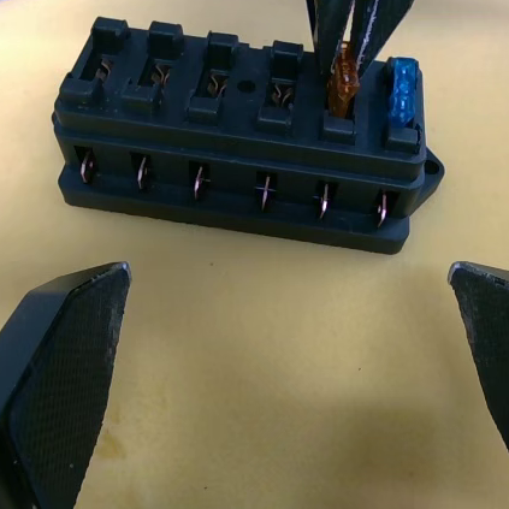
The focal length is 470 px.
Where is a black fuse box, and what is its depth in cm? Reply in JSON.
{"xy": [211, 130], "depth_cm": 11.0}
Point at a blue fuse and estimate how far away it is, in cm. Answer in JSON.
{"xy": [406, 66], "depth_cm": 11.1}
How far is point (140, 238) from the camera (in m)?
0.128
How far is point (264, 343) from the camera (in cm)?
11.3
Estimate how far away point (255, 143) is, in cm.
11.0
